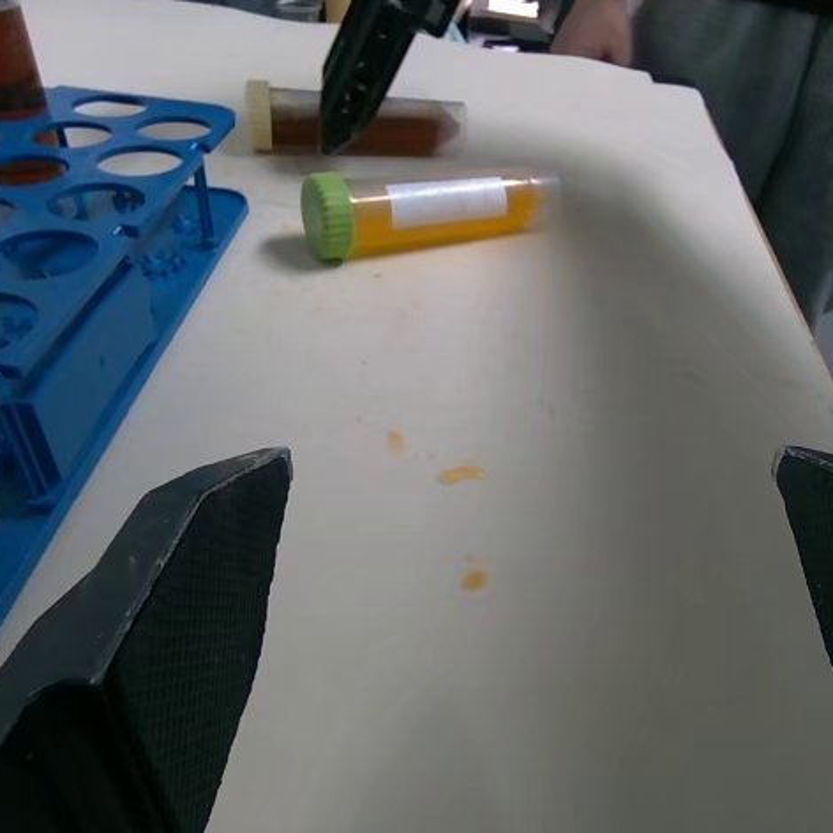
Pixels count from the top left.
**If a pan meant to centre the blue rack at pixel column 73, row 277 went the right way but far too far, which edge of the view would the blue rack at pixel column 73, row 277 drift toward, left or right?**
right

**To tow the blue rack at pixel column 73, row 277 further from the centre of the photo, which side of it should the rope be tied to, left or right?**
left

